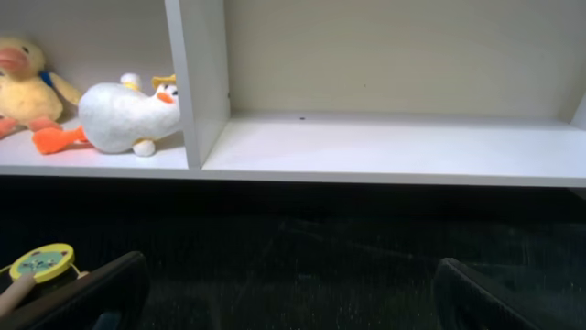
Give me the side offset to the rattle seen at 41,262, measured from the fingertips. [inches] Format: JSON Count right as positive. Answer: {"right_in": -10.1}
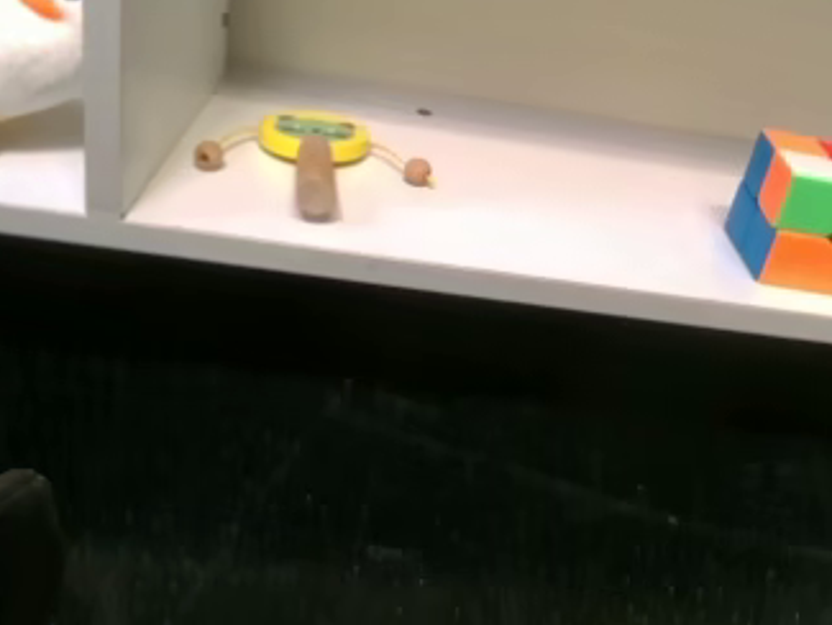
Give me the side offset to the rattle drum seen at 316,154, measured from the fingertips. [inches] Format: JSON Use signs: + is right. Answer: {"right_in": -2.6}
